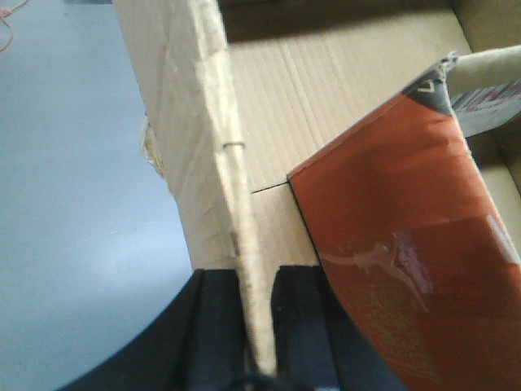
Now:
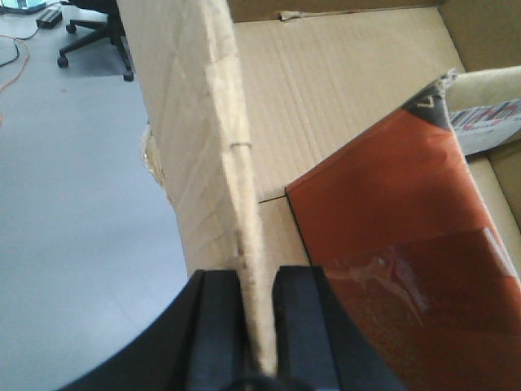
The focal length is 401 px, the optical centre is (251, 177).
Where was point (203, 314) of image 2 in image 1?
on the gripper
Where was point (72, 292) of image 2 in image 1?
[82, 280]
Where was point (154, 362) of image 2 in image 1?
on the gripper
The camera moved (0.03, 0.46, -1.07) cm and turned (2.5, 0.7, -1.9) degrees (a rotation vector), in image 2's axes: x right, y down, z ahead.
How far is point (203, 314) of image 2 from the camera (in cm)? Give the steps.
In image 1: it moves with the camera, so can't triangulate
Depth: about 9.1 cm
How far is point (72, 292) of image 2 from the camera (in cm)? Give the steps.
In image 1: (82, 280)
Lens distortion: small
With the camera's turn undone = (82, 280) rotated by (-2.5, -0.7, 1.9) degrees = (70, 294)
Disparity in x = 70 - 72 = -2 px, too small to triangulate
Depth: about 105.5 cm
